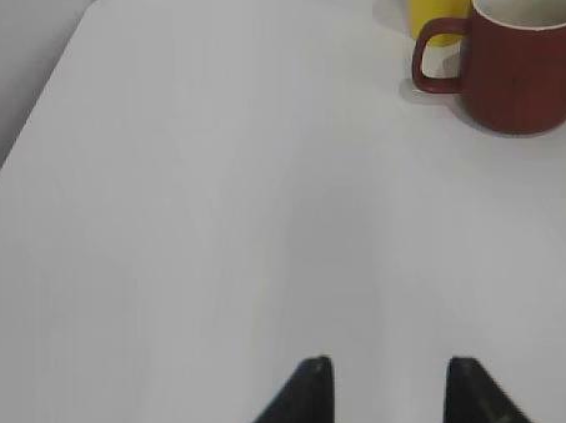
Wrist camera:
How far left/right must the TCP travel to sit in line with the cup at column 520, row 82? Answer in cm. -> Probably 9 centimeters right.
Quick check: fingertips to the cup at column 520, row 82, along the approach axis, how far? Answer in cm. -> Still 30 centimeters.
